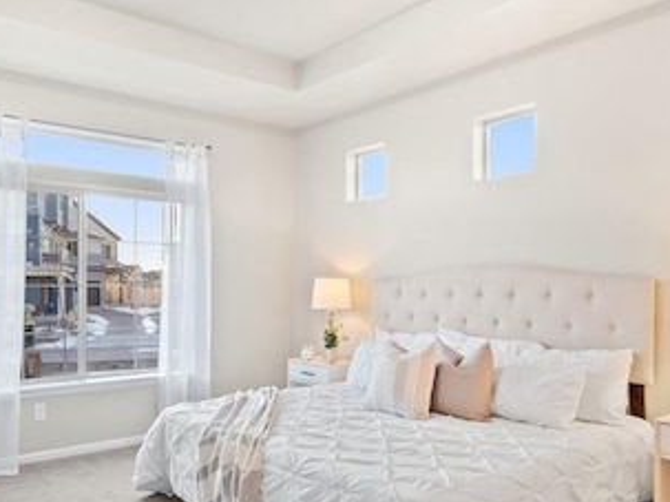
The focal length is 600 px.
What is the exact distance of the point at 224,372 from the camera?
5063 mm

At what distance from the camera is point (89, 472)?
12.3 ft

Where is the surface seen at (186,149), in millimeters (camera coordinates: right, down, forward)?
(-1231, -818, 4800)

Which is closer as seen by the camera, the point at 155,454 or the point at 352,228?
the point at 155,454

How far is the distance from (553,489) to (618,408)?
96 centimetres

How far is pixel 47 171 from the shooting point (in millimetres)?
4130

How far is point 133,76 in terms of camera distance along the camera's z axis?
4103 millimetres

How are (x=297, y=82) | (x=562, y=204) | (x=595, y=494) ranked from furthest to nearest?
(x=297, y=82)
(x=562, y=204)
(x=595, y=494)

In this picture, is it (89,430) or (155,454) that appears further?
(89,430)

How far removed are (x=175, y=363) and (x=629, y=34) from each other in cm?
369

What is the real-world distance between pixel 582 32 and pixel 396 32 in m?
1.06

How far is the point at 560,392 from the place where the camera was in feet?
10.4

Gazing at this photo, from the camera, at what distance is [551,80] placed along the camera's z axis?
12.9 ft

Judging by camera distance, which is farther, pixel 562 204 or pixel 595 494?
pixel 562 204

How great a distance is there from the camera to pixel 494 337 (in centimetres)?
399

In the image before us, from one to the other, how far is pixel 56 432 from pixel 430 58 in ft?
12.0

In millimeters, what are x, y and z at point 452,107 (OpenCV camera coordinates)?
(788, -1000, 4462)

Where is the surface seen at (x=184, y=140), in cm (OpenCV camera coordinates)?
(-127, -90, 488)

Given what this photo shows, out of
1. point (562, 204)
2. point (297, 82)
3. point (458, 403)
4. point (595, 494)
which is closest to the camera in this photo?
point (595, 494)

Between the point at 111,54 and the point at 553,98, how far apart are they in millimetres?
2753

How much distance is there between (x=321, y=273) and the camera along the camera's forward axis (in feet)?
17.7

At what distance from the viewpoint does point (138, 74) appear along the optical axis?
160 inches

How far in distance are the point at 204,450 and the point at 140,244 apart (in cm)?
229
